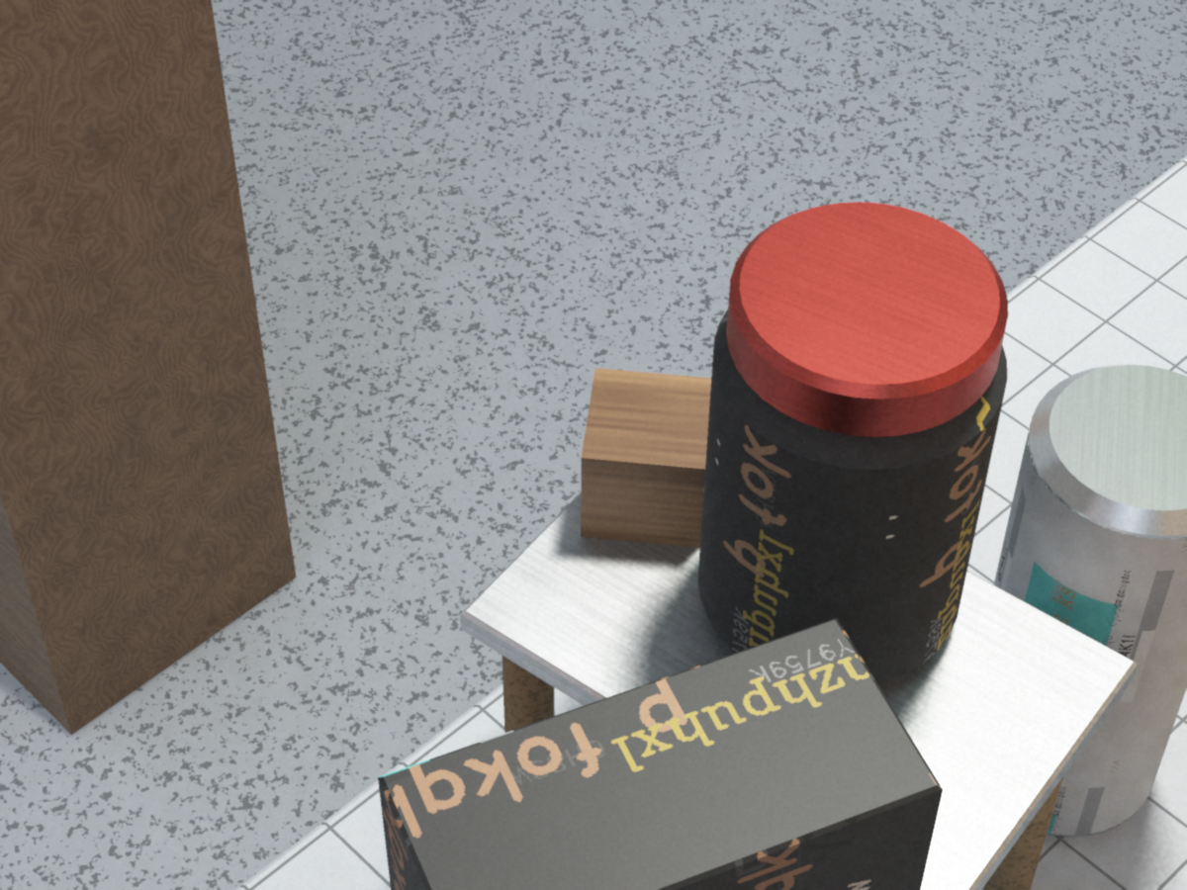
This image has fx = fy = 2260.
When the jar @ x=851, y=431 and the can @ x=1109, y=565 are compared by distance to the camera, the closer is the jar.
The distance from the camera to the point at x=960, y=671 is 51.5 centimetres.
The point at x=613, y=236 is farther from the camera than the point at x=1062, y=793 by 128.1 centimetres.
